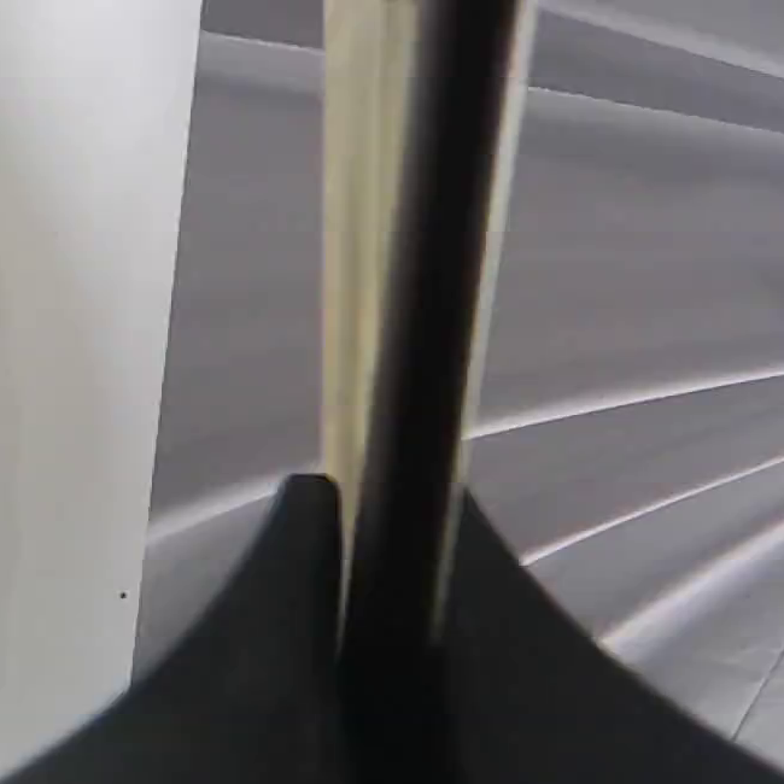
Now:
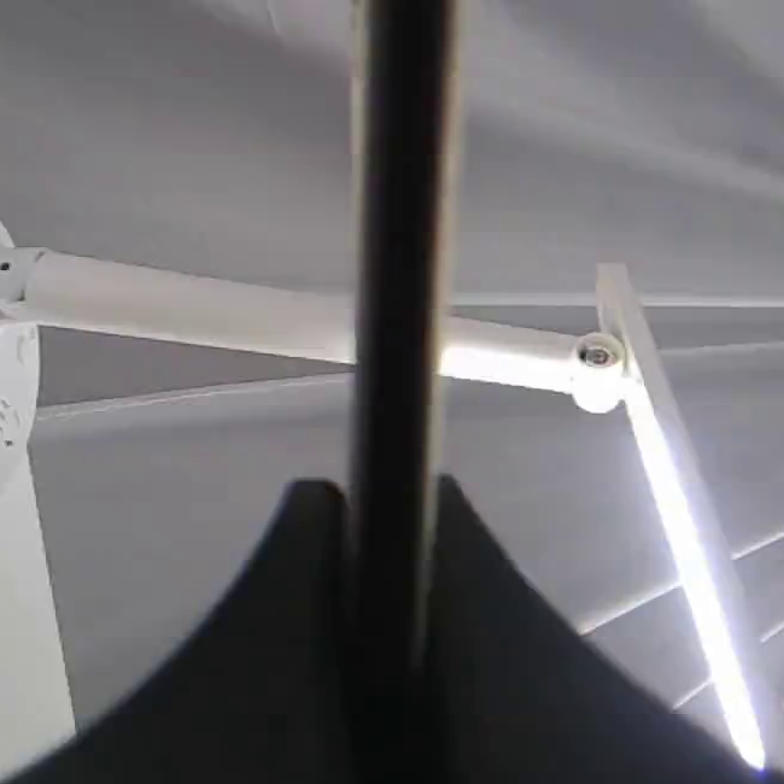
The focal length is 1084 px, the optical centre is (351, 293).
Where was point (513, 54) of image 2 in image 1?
out of view
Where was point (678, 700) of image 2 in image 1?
[668, 501]
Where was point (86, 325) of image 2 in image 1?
out of view
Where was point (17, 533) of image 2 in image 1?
[177, 19]
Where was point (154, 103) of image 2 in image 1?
out of view
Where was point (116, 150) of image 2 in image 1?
out of view
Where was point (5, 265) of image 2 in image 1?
out of view
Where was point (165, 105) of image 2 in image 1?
out of view
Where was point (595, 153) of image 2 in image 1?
out of view
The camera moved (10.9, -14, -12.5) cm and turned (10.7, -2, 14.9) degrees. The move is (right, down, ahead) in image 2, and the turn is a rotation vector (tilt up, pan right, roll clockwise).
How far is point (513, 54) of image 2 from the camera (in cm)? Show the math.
In image 1: out of view, so can't triangulate
Depth ≈ 127.4 cm
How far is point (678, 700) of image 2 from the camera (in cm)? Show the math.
In image 1: (668, 501)
Lens distortion: small
With the camera's turn undone = (668, 501) rotated by (-10.7, 2, -14.9) degrees = (798, 621)
Shift in x = 798 - 678 = 120 px
Pixels from centre = 798 - 351 = 447 px
Depth = (focal length × move right - pixels from centre × move ahead) / shift = (1084 × 10.9 - 447 × (-12.5)) / 120 = (11815.6 - (-5587.5)) / 120 = 17403.1 / 120 = 145.0 cm
